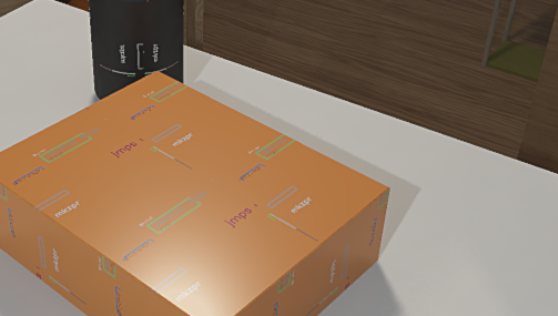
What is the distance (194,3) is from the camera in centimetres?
154.0

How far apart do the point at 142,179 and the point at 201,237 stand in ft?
0.217

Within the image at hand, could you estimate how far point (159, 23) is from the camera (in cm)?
66.4

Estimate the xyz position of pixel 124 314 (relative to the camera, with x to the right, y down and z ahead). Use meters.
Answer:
(-0.089, 0.090, 0.495)

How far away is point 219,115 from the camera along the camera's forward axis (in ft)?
1.978

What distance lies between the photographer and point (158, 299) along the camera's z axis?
0.464 meters

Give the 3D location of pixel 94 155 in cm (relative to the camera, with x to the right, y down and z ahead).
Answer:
(-12.0, -0.1, 55.6)

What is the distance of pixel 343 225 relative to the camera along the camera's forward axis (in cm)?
51.8

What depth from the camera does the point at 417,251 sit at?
598 millimetres

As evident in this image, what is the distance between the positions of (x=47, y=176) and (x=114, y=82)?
0.565ft

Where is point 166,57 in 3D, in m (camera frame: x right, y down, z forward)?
(-0.090, -0.081, 0.687)

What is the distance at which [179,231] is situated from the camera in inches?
19.80

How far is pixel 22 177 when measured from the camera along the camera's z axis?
0.533 meters

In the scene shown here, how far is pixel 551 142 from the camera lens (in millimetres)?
1716
